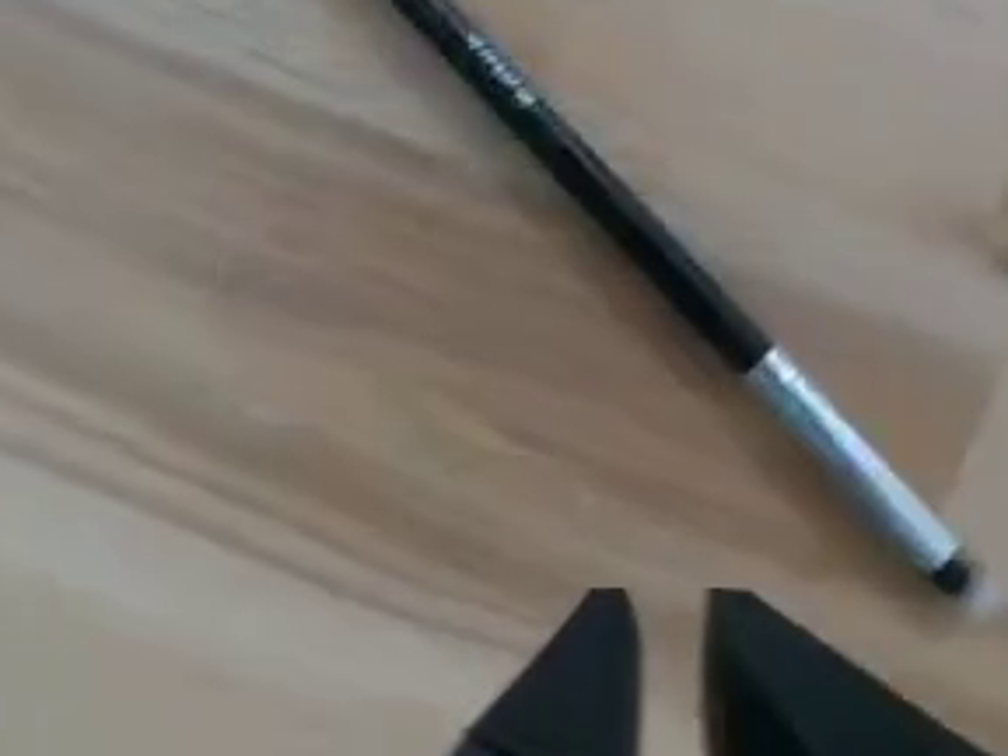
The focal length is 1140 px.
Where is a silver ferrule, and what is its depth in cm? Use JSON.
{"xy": [782, 383], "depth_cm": 16.1}
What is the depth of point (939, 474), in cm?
16.5
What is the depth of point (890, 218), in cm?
15.7
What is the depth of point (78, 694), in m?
0.165
